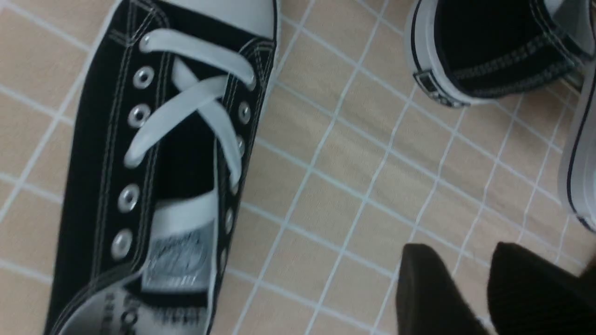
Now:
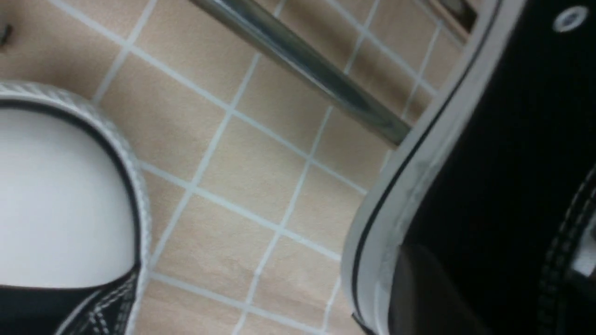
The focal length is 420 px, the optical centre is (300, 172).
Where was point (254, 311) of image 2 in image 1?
[340, 120]
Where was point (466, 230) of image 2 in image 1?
out of view
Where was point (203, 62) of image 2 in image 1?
out of view
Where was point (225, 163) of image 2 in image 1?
[321, 15]
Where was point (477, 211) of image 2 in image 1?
out of view
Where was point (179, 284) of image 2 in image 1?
[292, 91]
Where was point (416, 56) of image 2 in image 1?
out of view
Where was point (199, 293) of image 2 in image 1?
[304, 100]
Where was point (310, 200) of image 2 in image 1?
[380, 51]
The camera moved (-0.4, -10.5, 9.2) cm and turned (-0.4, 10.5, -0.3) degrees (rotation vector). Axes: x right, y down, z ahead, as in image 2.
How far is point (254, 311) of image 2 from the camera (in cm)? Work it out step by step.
Same point in image 1: (340, 120)
Lens distortion: small
With the camera's turn undone = (340, 120) rotated by (0.4, -10.5, 0.3) degrees = (263, 117)
Parallax in y = 117 - 311 = -194 px
Pixels from centre = 117 - 172 = -55 px
Depth = (focal length * move down - pixels from centre * move ahead) / parallax = (420 * (-10.5) - (-55) * 9.2) / (-194) = (-4410 - (-506)) / (-194) = -3904 / (-194) = 20.1 cm
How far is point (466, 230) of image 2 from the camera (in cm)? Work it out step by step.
Same point in image 1: out of view, so can't triangulate
Depth ~ 10.3 cm
